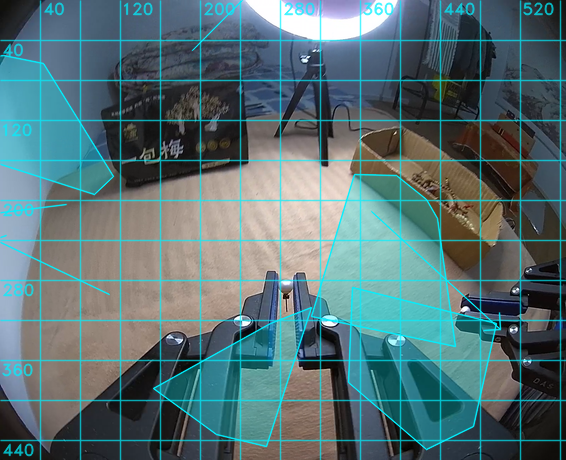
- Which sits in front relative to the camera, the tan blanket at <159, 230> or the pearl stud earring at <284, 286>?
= pearl stud earring
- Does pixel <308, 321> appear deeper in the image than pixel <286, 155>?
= No
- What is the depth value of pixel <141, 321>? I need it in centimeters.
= 17.5
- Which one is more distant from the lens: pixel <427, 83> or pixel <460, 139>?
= pixel <427, 83>
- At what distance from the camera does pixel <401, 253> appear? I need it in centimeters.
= 24.8
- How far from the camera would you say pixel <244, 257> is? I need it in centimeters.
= 23.8
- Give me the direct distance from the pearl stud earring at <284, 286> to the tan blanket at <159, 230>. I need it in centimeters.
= 21.5
